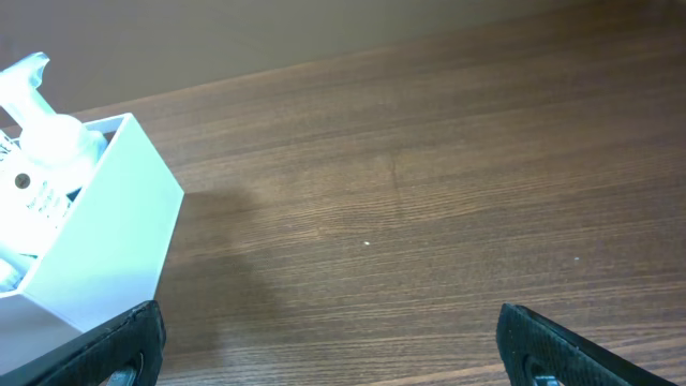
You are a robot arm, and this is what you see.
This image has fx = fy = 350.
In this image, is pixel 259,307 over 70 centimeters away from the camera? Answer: no
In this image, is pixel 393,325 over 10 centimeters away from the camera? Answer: yes
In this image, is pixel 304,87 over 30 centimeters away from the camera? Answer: yes
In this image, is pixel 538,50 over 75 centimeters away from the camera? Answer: no
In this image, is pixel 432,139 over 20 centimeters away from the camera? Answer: yes
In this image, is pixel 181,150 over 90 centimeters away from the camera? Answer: no
